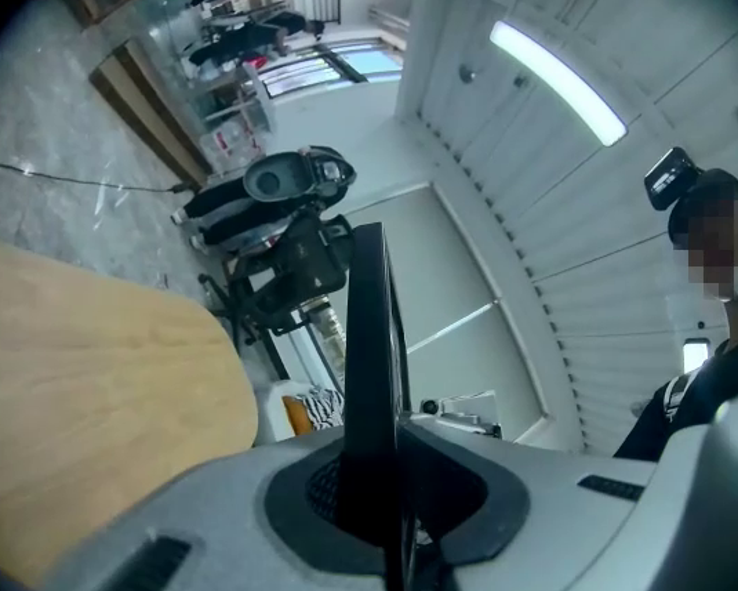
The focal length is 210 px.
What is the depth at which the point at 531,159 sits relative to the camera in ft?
4.480

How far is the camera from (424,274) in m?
2.275

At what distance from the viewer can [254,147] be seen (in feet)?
6.110

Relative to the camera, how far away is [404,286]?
224.1 cm

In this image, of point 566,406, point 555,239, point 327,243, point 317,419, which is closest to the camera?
point 327,243

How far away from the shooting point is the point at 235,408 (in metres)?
0.520

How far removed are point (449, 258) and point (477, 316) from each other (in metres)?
0.750

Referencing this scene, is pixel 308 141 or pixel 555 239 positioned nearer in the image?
pixel 555 239

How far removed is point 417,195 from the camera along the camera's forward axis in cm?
248.1

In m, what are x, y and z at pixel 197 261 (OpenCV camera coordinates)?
(-1.267, -0.275, 1.325)

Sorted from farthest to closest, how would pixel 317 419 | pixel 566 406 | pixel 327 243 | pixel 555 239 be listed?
1. pixel 566 406
2. pixel 555 239
3. pixel 317 419
4. pixel 327 243

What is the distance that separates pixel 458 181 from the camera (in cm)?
231.1

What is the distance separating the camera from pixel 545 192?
55.10 inches

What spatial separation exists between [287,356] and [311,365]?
0.228m

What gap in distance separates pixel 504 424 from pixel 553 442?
0.832 m

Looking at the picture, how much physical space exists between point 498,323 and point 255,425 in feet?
8.147

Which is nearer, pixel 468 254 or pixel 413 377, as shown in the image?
pixel 413 377

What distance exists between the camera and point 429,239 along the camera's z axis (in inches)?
93.03

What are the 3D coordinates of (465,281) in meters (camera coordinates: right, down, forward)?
(1.110, -0.182, 2.269)

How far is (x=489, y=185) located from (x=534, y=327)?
1.689 metres

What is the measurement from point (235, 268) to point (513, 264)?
263.4 cm

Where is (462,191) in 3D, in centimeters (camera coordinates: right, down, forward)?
(111.8, -129.2, 229.3)
